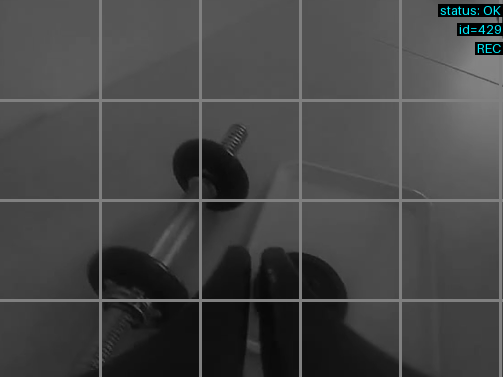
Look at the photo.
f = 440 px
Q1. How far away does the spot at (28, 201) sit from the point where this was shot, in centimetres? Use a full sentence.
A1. The range from the camera to the spot at (28, 201) is 53.8 cm.

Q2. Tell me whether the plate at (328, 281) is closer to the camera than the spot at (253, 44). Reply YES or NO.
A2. YES

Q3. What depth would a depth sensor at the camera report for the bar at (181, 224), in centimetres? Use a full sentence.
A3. Measured from the camera, the bar at (181, 224) is 43.6 cm away.

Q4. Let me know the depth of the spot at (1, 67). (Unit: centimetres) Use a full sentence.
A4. The distance between the lens and the spot at (1, 67) is 55.3 cm.

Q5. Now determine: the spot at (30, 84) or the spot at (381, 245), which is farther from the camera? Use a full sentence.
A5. From the camera's viewpoint, the farther of the spot at (30, 84) and the spot at (381, 245) is the spot at (30, 84).

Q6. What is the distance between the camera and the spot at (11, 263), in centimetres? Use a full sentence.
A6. The picture puts the spot at (11, 263) at a depth of 47.4 cm.

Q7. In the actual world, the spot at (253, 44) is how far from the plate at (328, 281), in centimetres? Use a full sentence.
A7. distance from the spot at (253, 44) to the plate at (328, 281) is roughly 56.8 cm

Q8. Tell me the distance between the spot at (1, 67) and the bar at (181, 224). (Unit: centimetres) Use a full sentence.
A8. The real-world distance between the spot at (1, 67) and the bar at (181, 224) is approximately 32.1 cm.

